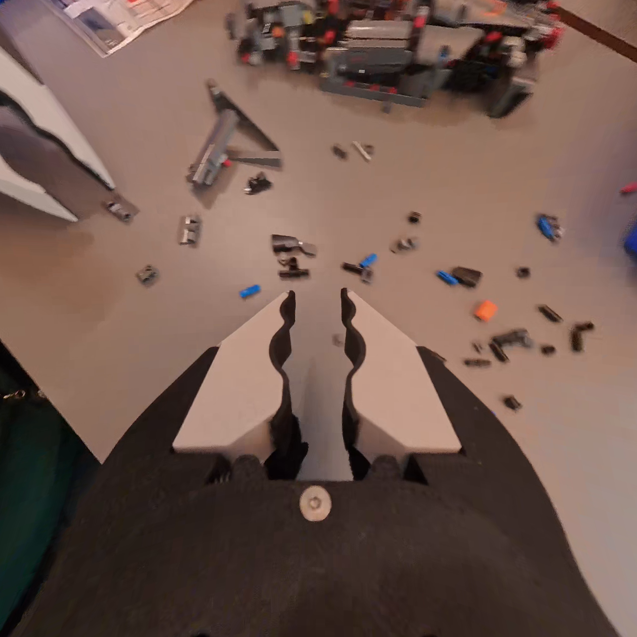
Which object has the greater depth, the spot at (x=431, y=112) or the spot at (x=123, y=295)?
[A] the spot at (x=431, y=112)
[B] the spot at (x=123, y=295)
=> [A] the spot at (x=431, y=112)
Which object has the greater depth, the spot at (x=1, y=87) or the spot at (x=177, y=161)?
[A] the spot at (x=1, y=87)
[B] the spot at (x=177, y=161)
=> [B] the spot at (x=177, y=161)
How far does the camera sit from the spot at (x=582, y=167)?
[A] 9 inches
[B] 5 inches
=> [A] 9 inches
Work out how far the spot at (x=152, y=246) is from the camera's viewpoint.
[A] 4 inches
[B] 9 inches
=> [B] 9 inches
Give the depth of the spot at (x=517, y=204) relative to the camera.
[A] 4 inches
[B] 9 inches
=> [B] 9 inches
